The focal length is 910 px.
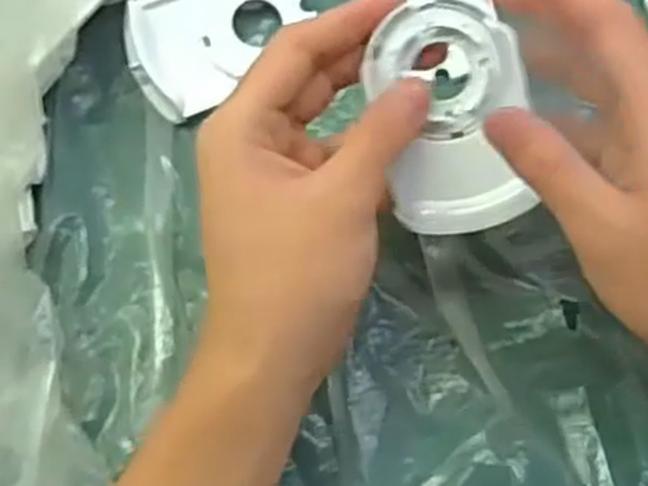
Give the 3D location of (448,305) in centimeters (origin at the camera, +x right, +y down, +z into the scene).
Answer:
(5.2, 2.6, 37.5)

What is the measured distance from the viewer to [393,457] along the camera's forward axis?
0.36 meters

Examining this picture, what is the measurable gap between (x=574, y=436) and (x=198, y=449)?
15.1 centimetres

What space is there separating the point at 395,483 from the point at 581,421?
0.08m

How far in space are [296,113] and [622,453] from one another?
0.608 ft

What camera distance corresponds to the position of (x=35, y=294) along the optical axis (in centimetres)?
37.6

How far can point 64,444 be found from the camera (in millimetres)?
372

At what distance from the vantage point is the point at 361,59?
1.092 ft

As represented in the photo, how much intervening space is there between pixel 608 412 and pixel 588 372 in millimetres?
18

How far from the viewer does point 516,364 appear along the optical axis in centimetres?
37.0

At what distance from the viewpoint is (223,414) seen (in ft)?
0.99

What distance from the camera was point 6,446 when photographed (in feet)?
1.19

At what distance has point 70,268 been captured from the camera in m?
0.41

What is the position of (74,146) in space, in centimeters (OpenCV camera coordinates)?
(-10.9, -4.3, 42.5)

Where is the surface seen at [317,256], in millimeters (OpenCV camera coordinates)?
(-2, 5, 303)

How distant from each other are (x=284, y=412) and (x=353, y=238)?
64 millimetres

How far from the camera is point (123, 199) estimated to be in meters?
0.42
